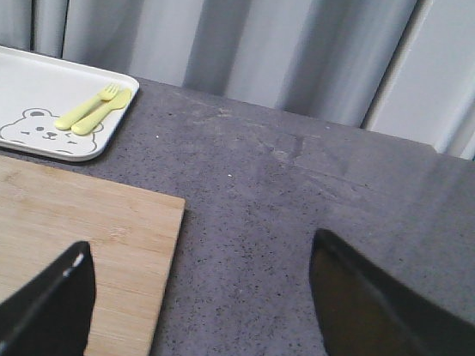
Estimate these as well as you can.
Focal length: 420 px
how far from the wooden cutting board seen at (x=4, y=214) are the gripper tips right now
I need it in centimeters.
Around 31 cm to the wooden cutting board seen at (x=4, y=214).
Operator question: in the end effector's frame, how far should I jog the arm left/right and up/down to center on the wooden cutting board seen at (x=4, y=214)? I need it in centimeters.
In the end effector's frame, pointing the fingers straight at the wooden cutting board seen at (x=4, y=214) calls for a shift of 17 cm to the left and 11 cm down.
